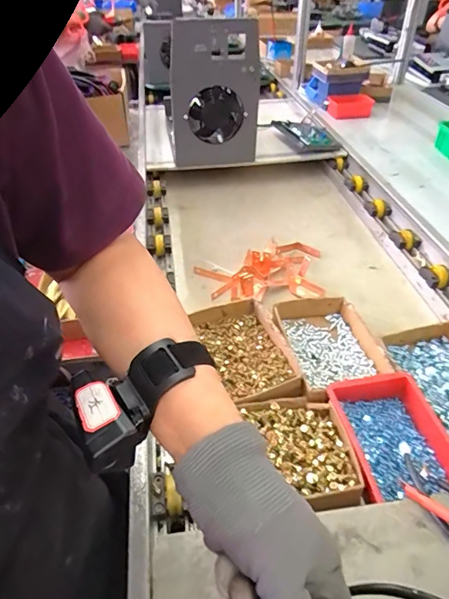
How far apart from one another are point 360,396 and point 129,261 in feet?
1.582

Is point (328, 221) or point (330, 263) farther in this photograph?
point (328, 221)

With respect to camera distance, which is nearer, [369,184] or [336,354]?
[336,354]

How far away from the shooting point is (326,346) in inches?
31.01

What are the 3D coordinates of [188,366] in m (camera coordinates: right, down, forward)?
(-0.024, 0.045, 0.292)

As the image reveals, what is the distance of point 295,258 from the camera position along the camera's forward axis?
1024mm

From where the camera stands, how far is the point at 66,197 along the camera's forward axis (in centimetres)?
27.3

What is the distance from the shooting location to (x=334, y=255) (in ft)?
3.379

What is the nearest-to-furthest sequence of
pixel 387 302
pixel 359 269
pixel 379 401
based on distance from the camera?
1. pixel 379 401
2. pixel 387 302
3. pixel 359 269

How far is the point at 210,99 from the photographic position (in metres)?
1.150

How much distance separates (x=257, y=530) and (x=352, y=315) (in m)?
0.640

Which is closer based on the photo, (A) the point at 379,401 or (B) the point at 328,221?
(A) the point at 379,401

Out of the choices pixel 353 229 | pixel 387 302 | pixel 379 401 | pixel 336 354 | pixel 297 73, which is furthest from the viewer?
pixel 297 73

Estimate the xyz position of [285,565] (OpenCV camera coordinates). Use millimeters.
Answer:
(31, 134, 216)

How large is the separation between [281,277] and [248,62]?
56.8 centimetres

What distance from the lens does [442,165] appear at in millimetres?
1248

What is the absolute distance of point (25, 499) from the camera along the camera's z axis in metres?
0.306

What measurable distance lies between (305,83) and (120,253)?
168.7 cm

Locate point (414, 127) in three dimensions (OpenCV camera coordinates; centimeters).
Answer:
(64.5, -58.3, 145.7)

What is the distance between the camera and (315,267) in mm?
1004

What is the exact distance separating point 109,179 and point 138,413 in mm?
163

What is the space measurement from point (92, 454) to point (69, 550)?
0.621 feet

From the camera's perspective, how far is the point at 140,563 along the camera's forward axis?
443 millimetres
